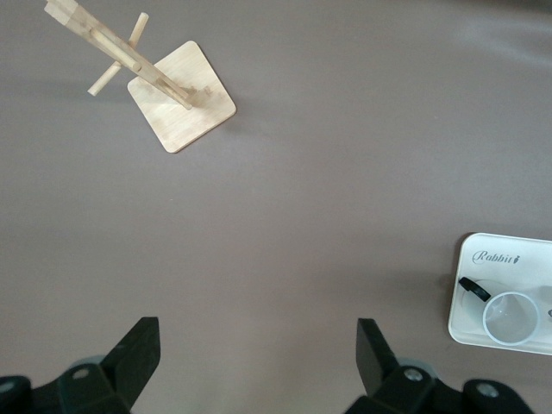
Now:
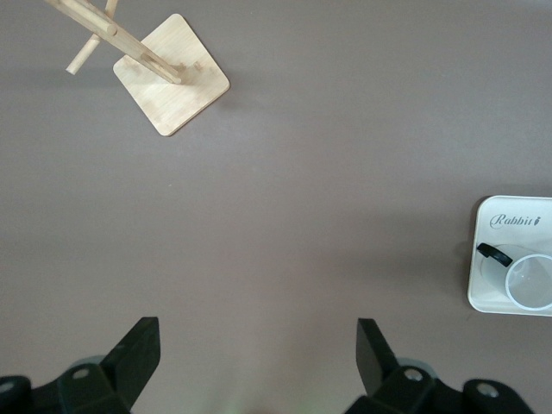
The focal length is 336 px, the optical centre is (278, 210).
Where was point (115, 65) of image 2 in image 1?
[129, 83]
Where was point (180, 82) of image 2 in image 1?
[190, 106]
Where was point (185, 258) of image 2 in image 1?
[180, 270]
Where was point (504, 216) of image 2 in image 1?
[485, 252]
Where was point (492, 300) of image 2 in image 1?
[470, 332]
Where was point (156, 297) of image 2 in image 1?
[148, 306]
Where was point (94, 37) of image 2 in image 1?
[116, 64]
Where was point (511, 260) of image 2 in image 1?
[490, 296]
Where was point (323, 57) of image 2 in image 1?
[325, 91]
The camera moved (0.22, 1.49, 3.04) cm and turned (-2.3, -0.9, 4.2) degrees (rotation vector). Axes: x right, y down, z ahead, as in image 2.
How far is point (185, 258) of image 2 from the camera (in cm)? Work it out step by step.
Match in image 1: (180, 270)
Lens distortion: small
With the camera's turn undone = (180, 270) rotated by (2.3, 0.9, -4.2) degrees = (190, 263)
Shift in x = 190 - 185 = 5 px, too small to triangulate
Depth: about 65.5 cm
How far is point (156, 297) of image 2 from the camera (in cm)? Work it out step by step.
Match in image 1: (148, 306)
Lens distortion: small
With the camera's turn undone = (148, 306) rotated by (2.3, 0.9, -4.2) degrees = (162, 300)
Shift in x = 162 - 156 = 6 px, too small to triangulate
Depth: about 66.8 cm
